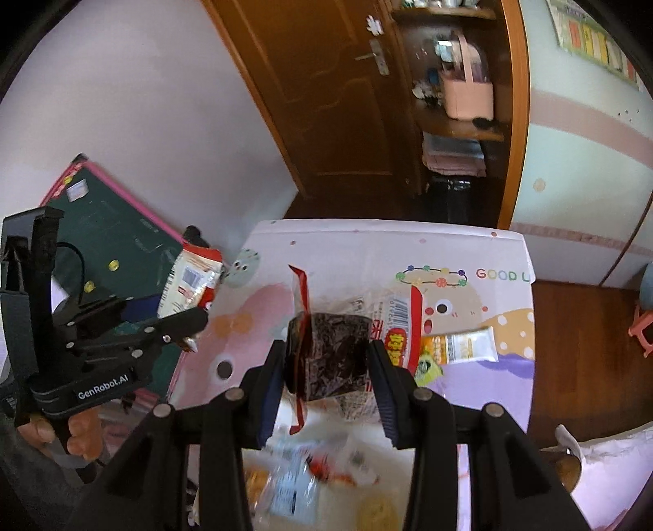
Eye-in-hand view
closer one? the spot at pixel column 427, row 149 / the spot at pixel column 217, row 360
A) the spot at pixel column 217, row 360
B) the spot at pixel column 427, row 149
A

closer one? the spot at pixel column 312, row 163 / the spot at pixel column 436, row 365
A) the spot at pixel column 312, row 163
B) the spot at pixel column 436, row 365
B

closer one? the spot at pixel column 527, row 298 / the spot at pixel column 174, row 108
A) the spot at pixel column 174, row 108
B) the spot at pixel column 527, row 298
B

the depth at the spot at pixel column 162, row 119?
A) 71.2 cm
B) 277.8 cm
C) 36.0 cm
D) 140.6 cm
A

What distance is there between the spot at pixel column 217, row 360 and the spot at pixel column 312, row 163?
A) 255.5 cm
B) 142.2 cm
B

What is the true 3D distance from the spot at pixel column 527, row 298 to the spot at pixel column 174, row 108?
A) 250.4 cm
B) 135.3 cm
B

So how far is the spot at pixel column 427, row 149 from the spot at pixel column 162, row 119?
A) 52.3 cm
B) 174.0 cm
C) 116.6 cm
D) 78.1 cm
C

